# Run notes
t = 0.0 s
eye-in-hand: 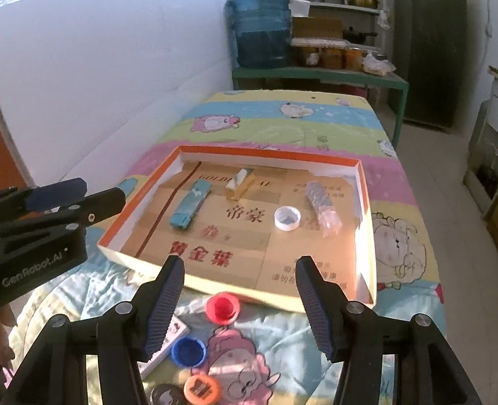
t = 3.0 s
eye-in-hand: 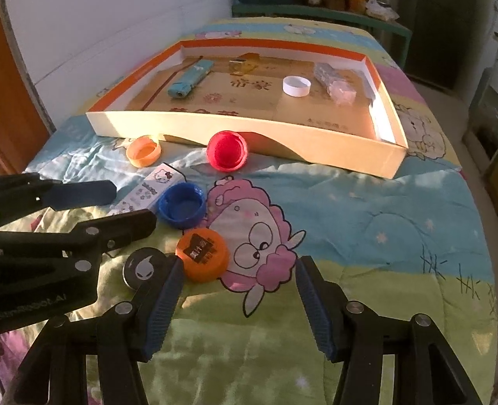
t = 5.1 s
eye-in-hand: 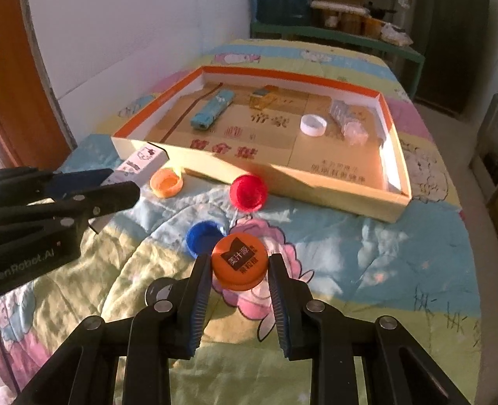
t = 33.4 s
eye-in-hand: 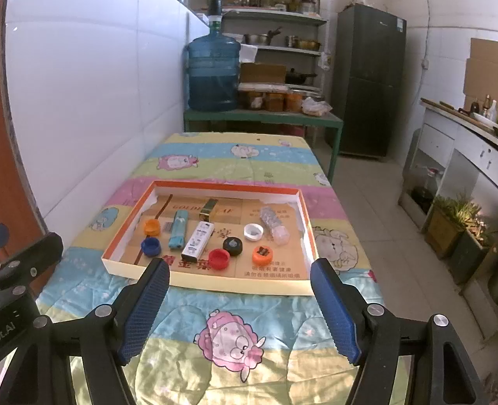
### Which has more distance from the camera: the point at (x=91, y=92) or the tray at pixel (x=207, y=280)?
the point at (x=91, y=92)

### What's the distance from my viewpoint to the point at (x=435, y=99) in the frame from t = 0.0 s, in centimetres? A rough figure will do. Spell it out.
one hundred forty-four centimetres

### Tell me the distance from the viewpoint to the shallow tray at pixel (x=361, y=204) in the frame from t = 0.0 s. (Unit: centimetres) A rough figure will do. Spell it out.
twenty-nine centimetres

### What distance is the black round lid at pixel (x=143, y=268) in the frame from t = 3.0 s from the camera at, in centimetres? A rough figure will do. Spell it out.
twelve centimetres

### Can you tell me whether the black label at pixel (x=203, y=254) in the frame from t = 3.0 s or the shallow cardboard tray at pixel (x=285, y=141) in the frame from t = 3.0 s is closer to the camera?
the black label

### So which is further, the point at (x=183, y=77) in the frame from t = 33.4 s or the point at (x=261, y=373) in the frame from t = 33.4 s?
the point at (x=183, y=77) in the frame from t = 33.4 s

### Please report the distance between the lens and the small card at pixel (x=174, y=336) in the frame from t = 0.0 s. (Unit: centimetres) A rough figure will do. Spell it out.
eighteen centimetres

